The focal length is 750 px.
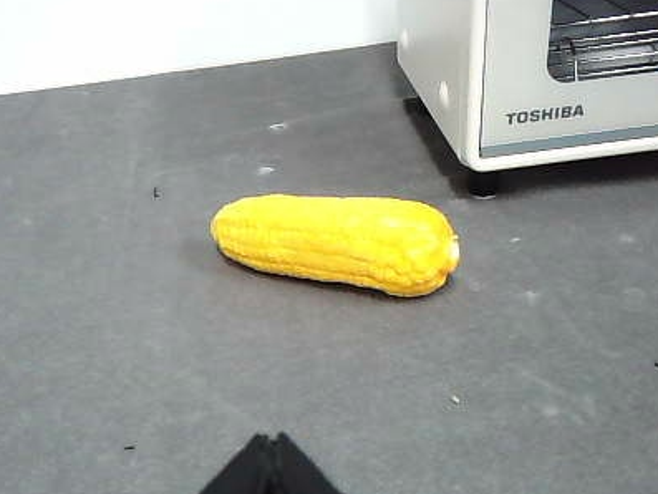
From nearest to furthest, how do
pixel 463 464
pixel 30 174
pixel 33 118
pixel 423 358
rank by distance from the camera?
1. pixel 463 464
2. pixel 423 358
3. pixel 30 174
4. pixel 33 118

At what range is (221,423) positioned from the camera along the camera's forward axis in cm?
30.5

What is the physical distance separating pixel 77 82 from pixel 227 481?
696 millimetres

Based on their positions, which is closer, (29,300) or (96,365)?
(96,365)

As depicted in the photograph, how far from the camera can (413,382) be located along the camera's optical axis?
32.0 centimetres

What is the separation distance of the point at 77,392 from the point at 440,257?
17.8 centimetres

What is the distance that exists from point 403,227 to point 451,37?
0.444ft

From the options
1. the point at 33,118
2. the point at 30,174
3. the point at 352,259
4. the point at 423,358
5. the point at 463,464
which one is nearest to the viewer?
the point at 463,464

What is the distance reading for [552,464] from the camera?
27.5 centimetres

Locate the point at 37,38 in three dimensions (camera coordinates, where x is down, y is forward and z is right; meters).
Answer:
(-0.195, 0.708, -0.274)

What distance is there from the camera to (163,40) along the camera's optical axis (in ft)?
2.382

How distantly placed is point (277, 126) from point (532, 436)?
0.365 metres

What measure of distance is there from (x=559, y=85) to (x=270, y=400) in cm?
22.7

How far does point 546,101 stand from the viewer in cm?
41.5

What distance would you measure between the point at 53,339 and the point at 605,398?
10.03 inches

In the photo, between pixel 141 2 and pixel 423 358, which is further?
pixel 141 2

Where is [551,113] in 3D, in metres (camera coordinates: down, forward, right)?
(-0.070, 0.419, 0.117)

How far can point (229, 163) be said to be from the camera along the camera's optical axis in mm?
542

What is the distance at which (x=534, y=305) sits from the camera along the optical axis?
362 millimetres

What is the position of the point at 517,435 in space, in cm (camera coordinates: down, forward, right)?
(7.2, 29.0, 7.2)

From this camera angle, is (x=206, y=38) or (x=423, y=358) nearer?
(x=423, y=358)

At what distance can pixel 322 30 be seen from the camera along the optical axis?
2.445 feet

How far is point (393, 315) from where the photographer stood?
0.362 metres
